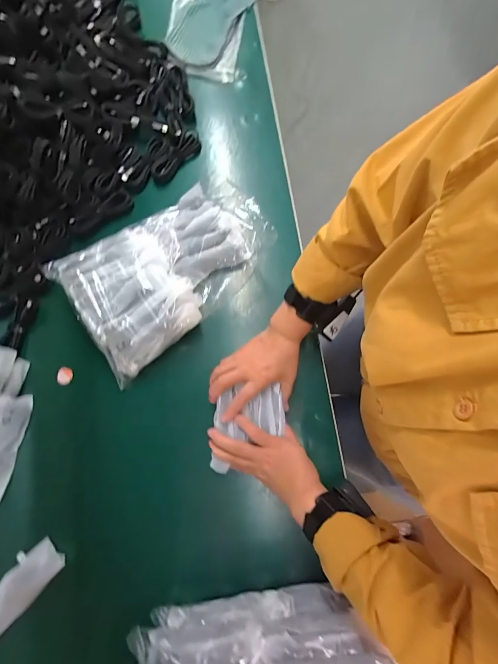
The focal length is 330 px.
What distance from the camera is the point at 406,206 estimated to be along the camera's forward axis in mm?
288

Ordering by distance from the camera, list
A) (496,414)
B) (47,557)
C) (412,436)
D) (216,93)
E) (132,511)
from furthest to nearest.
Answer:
(216,93), (132,511), (47,557), (412,436), (496,414)

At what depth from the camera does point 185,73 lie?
652 mm

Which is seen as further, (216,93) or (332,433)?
(216,93)

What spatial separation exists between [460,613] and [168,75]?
86.8 cm

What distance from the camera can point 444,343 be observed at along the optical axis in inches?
8.41

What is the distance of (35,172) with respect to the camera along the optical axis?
541 mm

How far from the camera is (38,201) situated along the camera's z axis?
559mm

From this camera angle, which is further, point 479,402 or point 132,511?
point 132,511

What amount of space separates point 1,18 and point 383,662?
1.074m

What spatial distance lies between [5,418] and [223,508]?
38.2cm

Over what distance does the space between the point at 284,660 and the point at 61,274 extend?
1.822ft

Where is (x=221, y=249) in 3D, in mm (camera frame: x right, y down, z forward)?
(-44, -134, 545)

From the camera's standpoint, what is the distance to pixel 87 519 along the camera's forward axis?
506mm

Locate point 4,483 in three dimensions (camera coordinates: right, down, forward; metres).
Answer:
(-0.357, 0.222, 0.468)

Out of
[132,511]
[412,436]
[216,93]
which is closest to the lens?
[412,436]

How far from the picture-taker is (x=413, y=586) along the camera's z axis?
0.294 meters

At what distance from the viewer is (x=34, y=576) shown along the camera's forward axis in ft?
1.405

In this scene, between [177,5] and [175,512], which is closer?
[175,512]

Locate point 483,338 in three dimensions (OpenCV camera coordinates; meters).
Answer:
(0.138, 0.004, 0.193)

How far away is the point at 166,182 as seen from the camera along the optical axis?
612mm

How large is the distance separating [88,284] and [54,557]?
0.382 m

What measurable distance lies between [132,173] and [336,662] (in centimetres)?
72.8
